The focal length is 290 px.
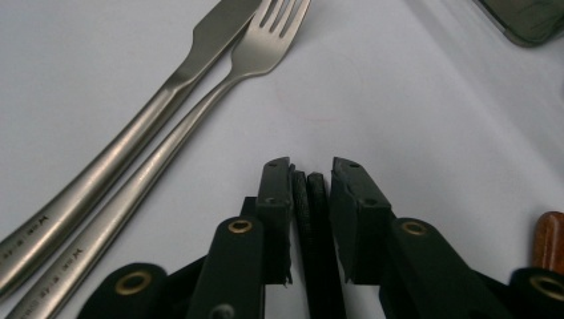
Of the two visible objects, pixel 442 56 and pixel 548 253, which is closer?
pixel 548 253

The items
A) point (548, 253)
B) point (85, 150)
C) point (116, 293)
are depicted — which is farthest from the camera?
point (85, 150)

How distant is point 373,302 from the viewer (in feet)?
0.32

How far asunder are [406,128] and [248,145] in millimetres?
66

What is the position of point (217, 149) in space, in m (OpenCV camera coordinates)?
(-0.027, -0.004, 0.120)

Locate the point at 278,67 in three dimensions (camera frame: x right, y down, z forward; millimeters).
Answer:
(-1, -43, 134)

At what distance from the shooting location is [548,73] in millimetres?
126

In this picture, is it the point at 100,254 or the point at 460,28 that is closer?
the point at 100,254

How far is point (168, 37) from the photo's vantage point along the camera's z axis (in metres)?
0.14

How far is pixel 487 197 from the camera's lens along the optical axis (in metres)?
0.11

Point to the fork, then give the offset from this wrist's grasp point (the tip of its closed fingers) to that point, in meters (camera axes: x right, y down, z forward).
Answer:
(200, 105), offset (-0.043, -0.029, 0.010)

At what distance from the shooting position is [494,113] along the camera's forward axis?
121mm

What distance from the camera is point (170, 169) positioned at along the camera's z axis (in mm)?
118

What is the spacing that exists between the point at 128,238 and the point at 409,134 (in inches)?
4.65

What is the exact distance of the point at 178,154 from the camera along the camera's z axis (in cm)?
12.0

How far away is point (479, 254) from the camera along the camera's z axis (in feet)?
0.33

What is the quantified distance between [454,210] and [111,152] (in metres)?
0.14

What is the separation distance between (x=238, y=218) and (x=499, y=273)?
94 mm
